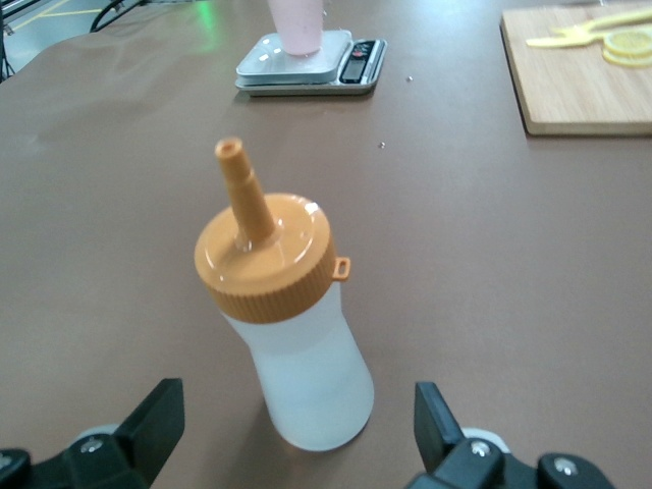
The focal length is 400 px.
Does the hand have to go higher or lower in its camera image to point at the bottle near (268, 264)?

Up

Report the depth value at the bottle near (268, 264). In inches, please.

Roughly 5.3 inches

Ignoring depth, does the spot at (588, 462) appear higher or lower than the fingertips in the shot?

Lower

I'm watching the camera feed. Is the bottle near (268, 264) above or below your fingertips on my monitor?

Above

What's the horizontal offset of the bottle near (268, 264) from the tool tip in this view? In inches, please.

Left 0.4 inches

